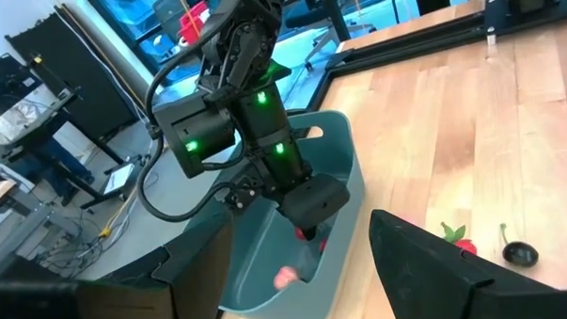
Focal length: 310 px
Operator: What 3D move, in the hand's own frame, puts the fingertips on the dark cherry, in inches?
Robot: right by 8.4 in / down by 4.3 in / forward by 5.4 in
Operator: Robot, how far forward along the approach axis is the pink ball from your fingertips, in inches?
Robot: 8.6 in
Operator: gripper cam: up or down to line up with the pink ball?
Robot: down
